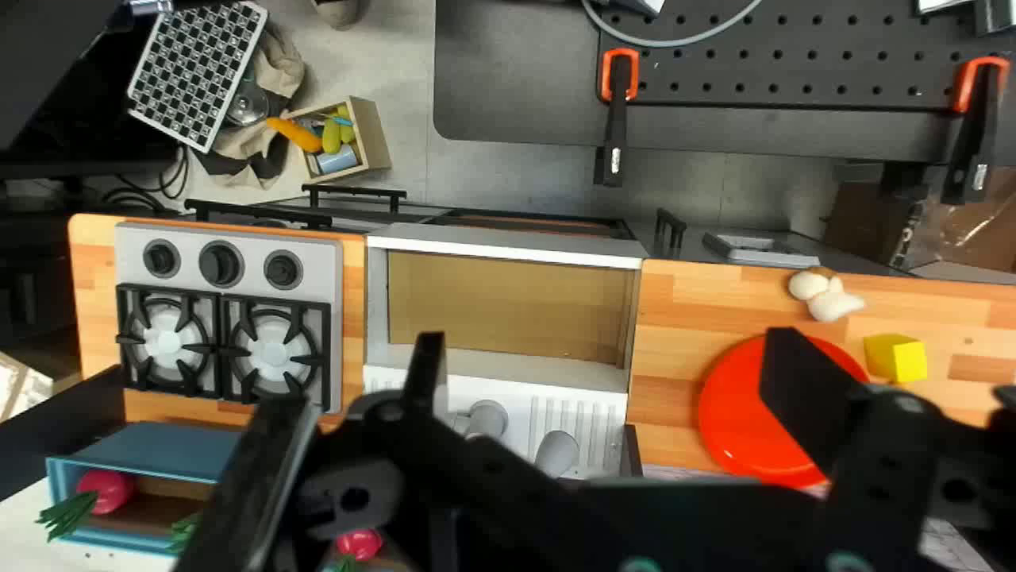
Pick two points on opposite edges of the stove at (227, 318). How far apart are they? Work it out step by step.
Actual size: about 21.7 cm
Edge pixels: (220, 398), (235, 232)
Size in the image = sqrt((235 - 220)^2 + (398 - 232)^2) = 167 px
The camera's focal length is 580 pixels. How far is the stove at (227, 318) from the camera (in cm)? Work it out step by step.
Distance from the camera = focal length * actual size / size in the image = 580 * 21.7 / 167 = 75.4 cm
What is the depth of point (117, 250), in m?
0.733
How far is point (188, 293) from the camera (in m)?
0.719
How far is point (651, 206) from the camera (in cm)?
119.9
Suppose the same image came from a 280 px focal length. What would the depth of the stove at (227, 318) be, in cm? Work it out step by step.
Distance from the camera = focal length * actual size / size in the image = 280 * 21.7 / 167 = 36.4 cm
